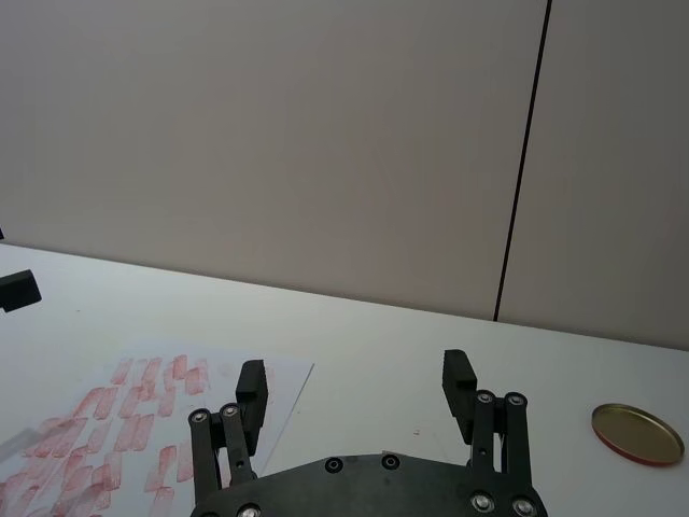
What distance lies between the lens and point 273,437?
14.47 inches

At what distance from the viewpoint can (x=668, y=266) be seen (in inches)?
17.79

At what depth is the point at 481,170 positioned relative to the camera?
474mm

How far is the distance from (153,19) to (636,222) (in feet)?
1.998

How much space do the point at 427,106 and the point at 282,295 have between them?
0.308 metres

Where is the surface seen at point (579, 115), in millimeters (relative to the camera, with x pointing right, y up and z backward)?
(238, 144, -425)

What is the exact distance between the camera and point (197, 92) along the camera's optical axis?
543 millimetres

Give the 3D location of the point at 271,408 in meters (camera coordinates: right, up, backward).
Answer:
(-0.068, -0.141, -0.399)

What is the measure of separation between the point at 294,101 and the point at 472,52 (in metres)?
0.207

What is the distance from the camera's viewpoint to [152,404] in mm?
399

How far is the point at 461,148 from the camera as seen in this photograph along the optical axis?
1.547ft

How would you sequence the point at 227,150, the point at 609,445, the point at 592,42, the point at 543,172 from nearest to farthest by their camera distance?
1. the point at 609,445
2. the point at 592,42
3. the point at 543,172
4. the point at 227,150

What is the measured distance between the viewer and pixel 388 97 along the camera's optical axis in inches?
18.69

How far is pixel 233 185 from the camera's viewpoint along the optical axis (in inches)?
22.82

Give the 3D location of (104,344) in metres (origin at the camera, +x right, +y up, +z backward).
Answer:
(-0.273, -0.097, -0.479)

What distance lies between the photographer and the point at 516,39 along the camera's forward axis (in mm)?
418

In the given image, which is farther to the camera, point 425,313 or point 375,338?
point 425,313

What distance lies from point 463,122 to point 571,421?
317mm

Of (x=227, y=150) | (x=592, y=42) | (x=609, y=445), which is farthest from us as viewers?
(x=227, y=150)

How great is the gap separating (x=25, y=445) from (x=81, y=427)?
0.133 ft

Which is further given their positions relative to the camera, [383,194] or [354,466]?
[383,194]

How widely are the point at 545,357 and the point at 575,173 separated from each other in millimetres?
200

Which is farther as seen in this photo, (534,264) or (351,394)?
(534,264)
